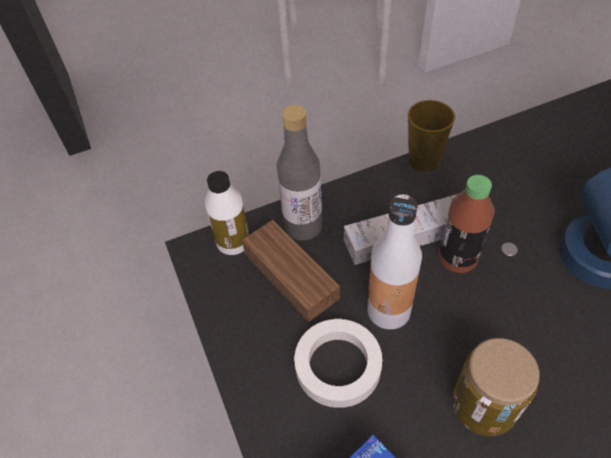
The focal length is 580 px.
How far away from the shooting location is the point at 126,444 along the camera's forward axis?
1.541m

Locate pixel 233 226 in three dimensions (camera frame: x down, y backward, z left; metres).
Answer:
(-0.003, -0.831, 0.103)

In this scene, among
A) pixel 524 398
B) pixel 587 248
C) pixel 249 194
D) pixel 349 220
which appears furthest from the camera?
pixel 249 194

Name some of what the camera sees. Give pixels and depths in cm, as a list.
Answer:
- block (291,270): 81.9 cm
- bottle (467,225): 75.9 cm

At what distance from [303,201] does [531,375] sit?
1.209ft

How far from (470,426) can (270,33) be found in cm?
223.8

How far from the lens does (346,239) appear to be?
873 millimetres

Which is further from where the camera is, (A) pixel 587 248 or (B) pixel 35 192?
(B) pixel 35 192

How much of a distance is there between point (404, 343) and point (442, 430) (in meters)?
0.121

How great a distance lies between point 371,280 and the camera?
735mm

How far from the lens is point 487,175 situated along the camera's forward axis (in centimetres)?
95.6

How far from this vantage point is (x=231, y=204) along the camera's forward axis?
802mm

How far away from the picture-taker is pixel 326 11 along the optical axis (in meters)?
2.691

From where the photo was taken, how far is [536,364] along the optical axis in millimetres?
638

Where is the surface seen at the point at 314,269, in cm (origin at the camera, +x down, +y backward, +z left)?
(5.7, -81.8, -1.3)

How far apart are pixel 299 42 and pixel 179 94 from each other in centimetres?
58.4

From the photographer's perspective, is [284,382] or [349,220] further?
[349,220]

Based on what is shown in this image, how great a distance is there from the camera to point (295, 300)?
2.627 feet
